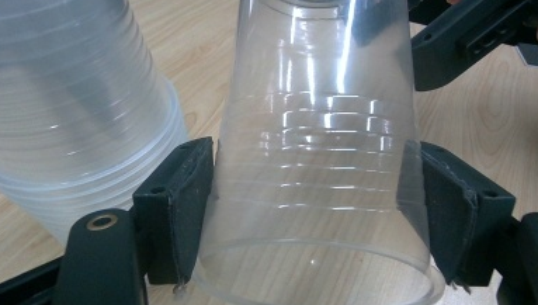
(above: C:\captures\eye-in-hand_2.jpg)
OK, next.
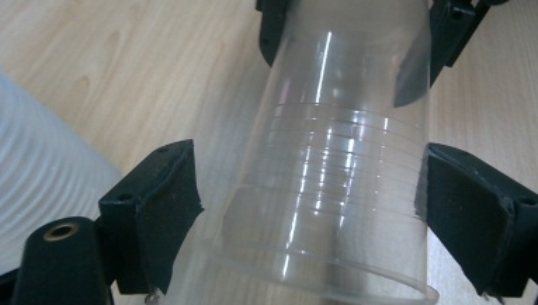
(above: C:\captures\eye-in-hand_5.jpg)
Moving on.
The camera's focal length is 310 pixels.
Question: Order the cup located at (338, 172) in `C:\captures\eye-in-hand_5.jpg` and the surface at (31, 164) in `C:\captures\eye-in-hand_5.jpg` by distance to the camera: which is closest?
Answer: the cup located at (338, 172) in `C:\captures\eye-in-hand_5.jpg`

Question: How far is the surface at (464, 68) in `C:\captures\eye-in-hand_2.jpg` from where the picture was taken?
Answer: 11.5 cm

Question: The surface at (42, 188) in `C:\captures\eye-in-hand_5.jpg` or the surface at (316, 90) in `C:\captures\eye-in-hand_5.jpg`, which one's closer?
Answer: the surface at (316, 90) in `C:\captures\eye-in-hand_5.jpg`

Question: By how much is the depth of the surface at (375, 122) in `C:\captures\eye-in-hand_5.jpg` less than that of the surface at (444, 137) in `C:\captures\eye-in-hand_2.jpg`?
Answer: 14.8 cm

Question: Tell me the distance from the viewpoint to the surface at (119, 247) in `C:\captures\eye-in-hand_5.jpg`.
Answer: 6.8 cm

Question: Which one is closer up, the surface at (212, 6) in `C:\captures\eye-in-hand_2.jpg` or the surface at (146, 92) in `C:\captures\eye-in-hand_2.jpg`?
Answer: the surface at (146, 92) in `C:\captures\eye-in-hand_2.jpg`

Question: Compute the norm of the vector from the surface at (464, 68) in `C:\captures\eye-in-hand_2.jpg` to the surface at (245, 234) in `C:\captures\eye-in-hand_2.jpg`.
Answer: 10.5 cm

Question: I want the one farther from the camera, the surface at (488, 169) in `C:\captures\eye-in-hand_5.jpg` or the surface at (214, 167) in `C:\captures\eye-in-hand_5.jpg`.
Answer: the surface at (214, 167) in `C:\captures\eye-in-hand_5.jpg`

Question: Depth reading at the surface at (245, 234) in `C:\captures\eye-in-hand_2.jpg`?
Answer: 7.6 cm

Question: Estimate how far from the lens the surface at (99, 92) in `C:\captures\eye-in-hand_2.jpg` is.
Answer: 9.3 cm

